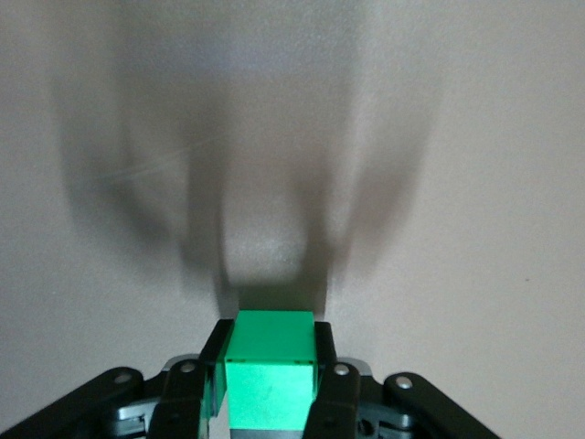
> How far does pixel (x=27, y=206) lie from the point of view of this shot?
Approx. 14.2 centimetres.
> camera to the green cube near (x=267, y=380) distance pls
Approx. 12.2 centimetres.
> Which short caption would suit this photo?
Green cube between black gripper fingers
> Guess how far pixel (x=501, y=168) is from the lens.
Approx. 14.4 centimetres.
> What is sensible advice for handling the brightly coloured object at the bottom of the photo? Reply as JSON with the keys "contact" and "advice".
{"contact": "two opposite flat sides", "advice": "Press evenly from both sides and keep it level when setting it down."}
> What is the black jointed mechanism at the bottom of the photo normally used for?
It is normally used for grasping and moving objects.
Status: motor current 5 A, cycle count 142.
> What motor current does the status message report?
The status message reports a motor current of 5 A.
